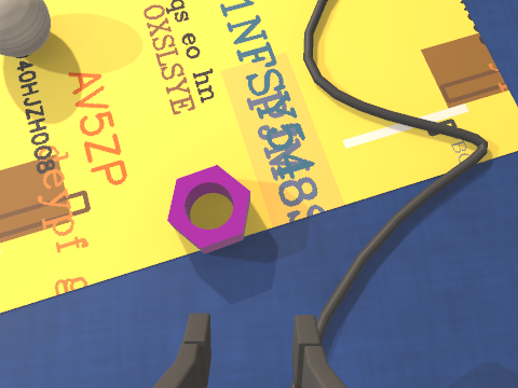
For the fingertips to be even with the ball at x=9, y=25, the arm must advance 126 mm.
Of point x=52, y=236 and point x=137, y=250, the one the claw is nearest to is point x=137, y=250.
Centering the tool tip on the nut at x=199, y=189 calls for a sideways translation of 29 mm to the left.
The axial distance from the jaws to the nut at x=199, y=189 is 92 mm.
